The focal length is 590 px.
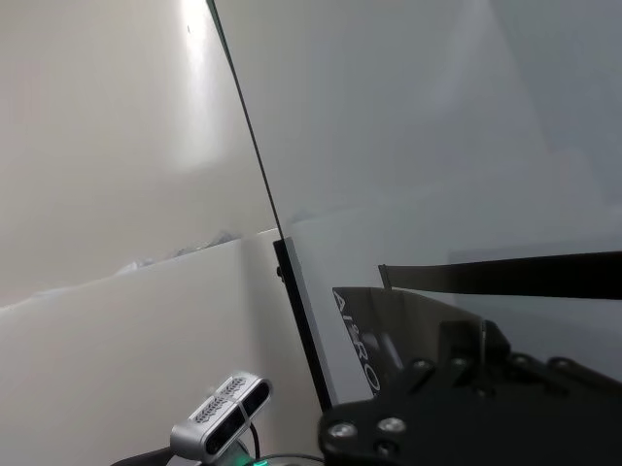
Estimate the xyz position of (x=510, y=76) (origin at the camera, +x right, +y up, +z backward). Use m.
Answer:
(0.072, 0.062, -0.223)

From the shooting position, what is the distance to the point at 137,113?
1.354m

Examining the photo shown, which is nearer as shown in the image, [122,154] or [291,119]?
[291,119]

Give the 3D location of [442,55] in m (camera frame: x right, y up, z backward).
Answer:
(0.056, 0.084, -0.268)

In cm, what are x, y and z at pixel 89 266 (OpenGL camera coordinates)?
(-49.4, -5.5, -127.3)

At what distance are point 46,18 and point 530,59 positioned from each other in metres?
1.431

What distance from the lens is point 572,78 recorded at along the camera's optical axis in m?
0.191

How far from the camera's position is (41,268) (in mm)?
1262

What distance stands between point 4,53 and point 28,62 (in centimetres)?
5.8

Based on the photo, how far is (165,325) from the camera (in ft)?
3.529

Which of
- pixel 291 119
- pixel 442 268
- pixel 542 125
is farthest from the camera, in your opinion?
pixel 291 119

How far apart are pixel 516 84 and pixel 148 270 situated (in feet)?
3.157

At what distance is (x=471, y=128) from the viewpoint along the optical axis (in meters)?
0.261

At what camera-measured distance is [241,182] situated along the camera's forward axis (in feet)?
4.439

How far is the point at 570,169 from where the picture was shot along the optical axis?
8.05 inches

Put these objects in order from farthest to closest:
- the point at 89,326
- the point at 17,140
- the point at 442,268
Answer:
the point at 17,140 > the point at 89,326 > the point at 442,268

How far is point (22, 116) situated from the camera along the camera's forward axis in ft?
4.331

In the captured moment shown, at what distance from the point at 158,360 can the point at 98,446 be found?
0.171 m

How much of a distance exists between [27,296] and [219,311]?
450 millimetres

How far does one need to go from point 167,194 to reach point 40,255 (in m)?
0.294

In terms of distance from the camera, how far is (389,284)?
44.2 cm

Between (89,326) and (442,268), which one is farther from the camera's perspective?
(89,326)

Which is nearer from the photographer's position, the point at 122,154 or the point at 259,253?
the point at 259,253
